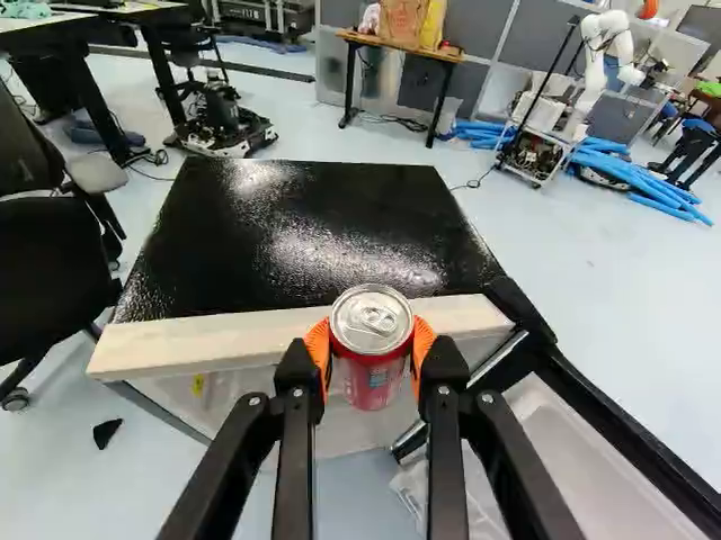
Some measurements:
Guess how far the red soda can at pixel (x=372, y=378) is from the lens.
Approximately 0.6ft.
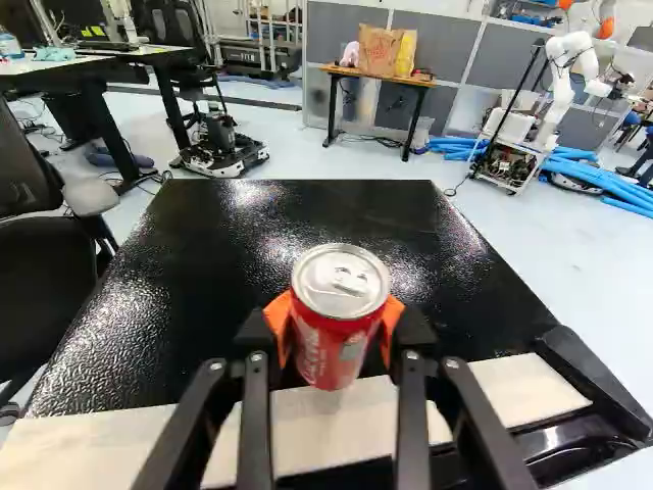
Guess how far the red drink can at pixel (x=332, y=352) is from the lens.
Approximately 0.4ft.
